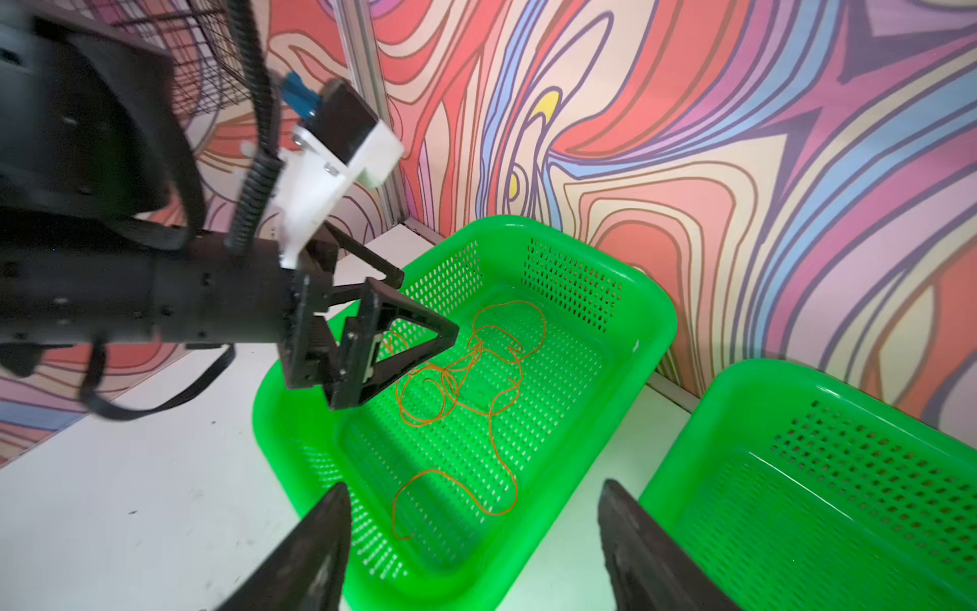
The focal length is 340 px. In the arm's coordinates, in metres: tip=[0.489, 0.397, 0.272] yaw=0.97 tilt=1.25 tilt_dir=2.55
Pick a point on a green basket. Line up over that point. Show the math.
Green basket: pixel (507, 259)
Spot straight below the gripper: (478, 590)
Error right in the image ≈ 0.050 m
Error up in the image ≈ 0.348 m
Image right, in the arm's axes = (cos(yaw), sin(yaw)) = (cos(0.97), sin(0.97)) = (0.565, 0.825)
Image up, in the arm's axes = (-sin(yaw), cos(yaw)) = (-0.825, 0.565)
Move = error right · image right + error up · image up = 0.050 · (0.565, 0.825) + 0.348 · (-0.825, 0.565) = (-0.259, 0.238) m
Goal = tip + move = (0.489, 0.397) + (-0.259, 0.238) = (0.230, 0.635) m
Distance to move = √((-0.259)² + 0.238²) = 0.352 m
Lined up already (within 0.02 m)? 0.352 ≥ 0.02, so no
